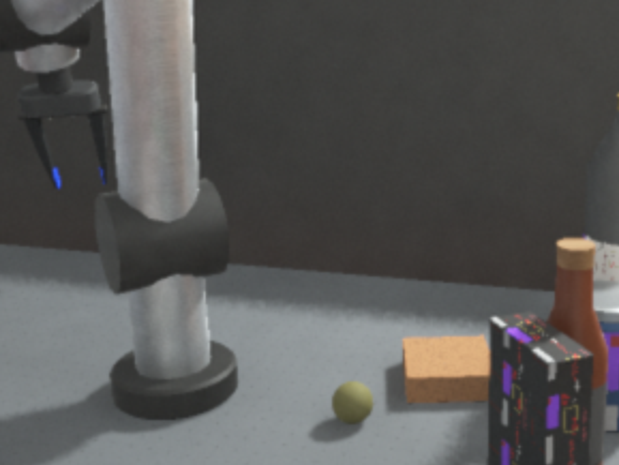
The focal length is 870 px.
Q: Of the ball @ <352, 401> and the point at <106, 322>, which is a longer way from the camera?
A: the point at <106, 322>
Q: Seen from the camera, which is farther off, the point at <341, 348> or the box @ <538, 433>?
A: the point at <341, 348>
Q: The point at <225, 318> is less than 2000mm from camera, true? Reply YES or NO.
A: YES
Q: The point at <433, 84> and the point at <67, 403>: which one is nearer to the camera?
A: the point at <67, 403>
